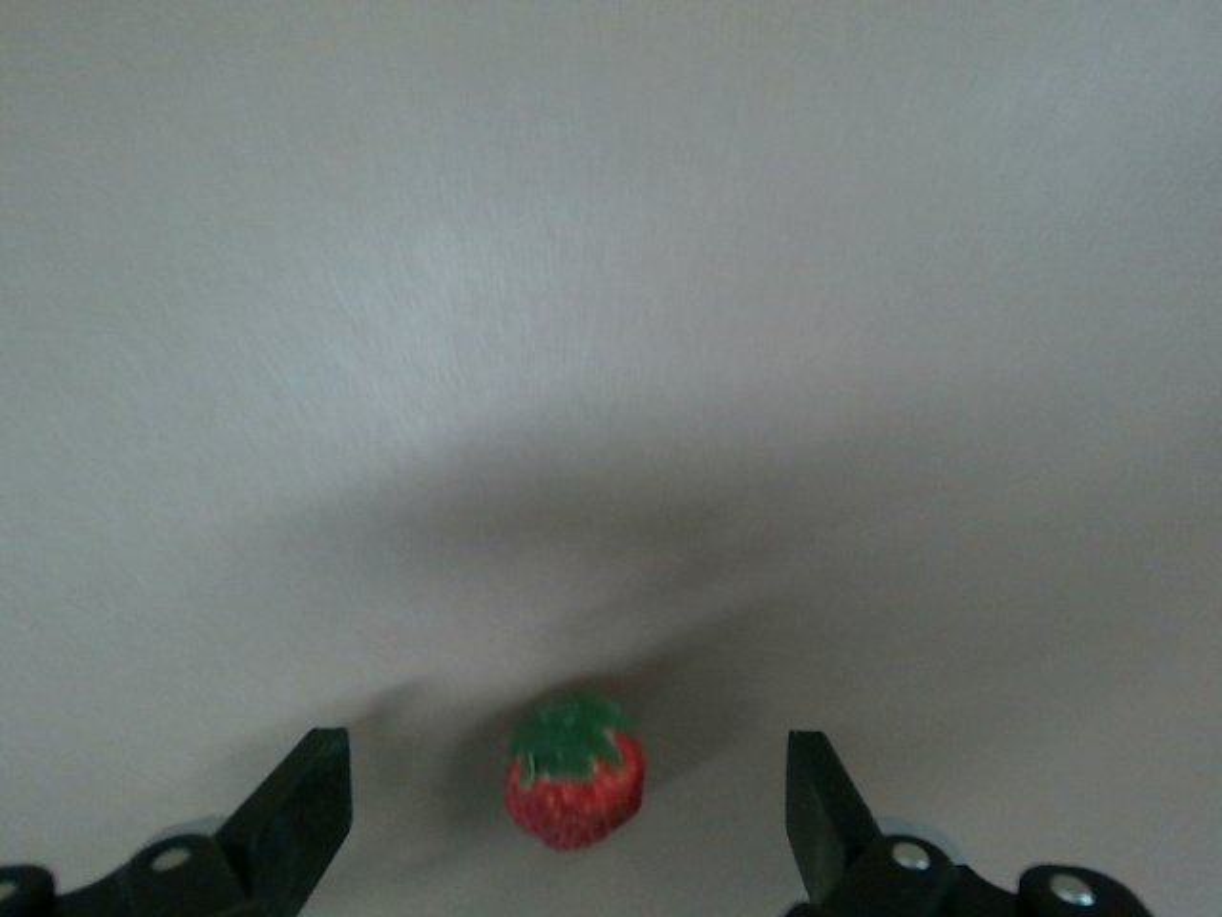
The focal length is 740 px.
What gripper opening do I need for the red strawberry? (in cm) 3
depth from camera for the red strawberry
(in cm) 16
